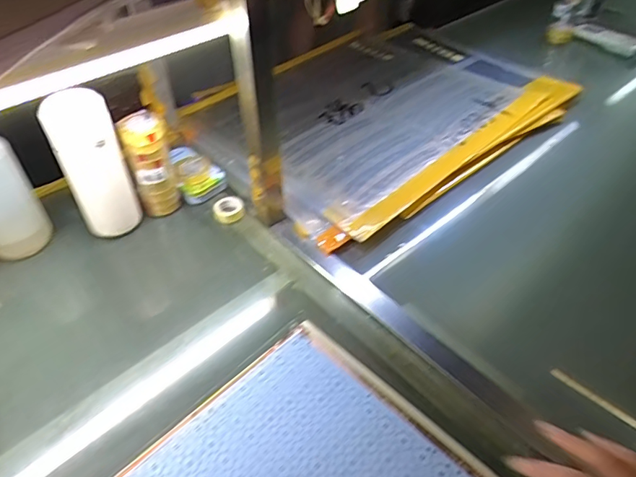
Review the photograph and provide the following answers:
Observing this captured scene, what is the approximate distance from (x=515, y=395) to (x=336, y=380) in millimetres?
182

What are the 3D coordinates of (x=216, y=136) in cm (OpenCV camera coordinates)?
(-16.2, -16.1, 77.8)

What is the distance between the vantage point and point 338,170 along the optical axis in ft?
2.338

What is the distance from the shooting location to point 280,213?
2.126 feet

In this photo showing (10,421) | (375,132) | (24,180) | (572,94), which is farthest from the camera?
(572,94)

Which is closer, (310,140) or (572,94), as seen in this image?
(310,140)

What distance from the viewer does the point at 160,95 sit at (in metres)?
0.738

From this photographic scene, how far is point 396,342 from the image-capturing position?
0.531 metres

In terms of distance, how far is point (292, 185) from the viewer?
0.680 m

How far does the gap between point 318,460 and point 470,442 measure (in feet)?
0.464

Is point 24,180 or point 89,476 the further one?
point 24,180

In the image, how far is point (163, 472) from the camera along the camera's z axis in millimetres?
428

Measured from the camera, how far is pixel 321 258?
2.016ft

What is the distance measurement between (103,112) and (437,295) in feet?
1.775

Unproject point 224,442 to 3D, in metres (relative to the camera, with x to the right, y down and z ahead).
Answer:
(-0.086, 0.186, 0.445)

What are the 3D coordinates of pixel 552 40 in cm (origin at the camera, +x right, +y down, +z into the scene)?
(54.1, -45.6, 113.4)

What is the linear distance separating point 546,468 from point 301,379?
0.229 metres

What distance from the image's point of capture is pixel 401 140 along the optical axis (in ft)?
2.465

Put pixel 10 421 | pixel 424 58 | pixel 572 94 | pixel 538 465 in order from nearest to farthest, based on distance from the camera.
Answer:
1. pixel 538 465
2. pixel 10 421
3. pixel 572 94
4. pixel 424 58

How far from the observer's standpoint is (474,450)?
44.4 centimetres

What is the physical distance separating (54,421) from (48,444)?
0.028 m

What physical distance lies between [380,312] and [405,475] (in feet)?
0.602

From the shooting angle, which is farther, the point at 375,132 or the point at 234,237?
the point at 375,132
